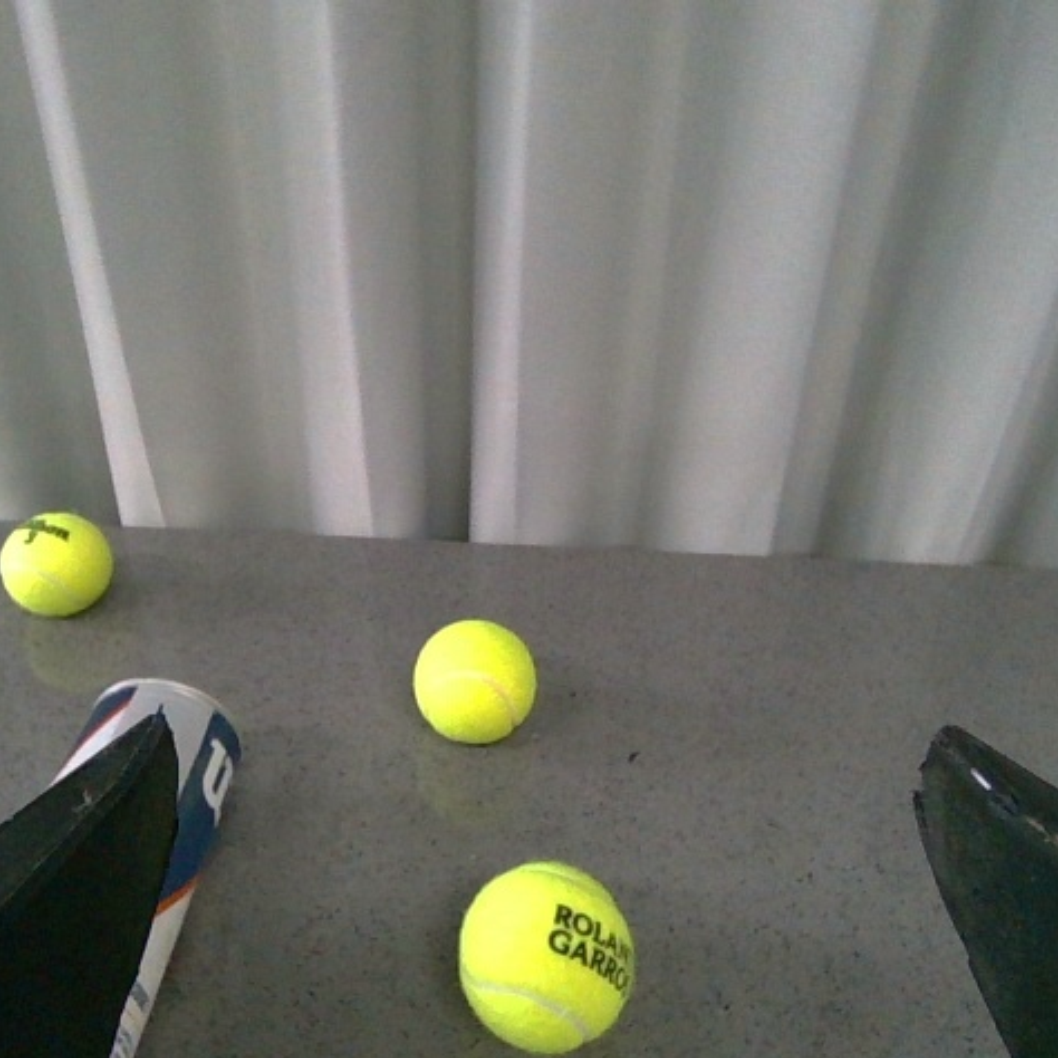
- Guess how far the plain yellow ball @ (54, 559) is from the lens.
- Approximately 56.7 cm
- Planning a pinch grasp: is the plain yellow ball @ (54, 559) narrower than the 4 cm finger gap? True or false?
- False
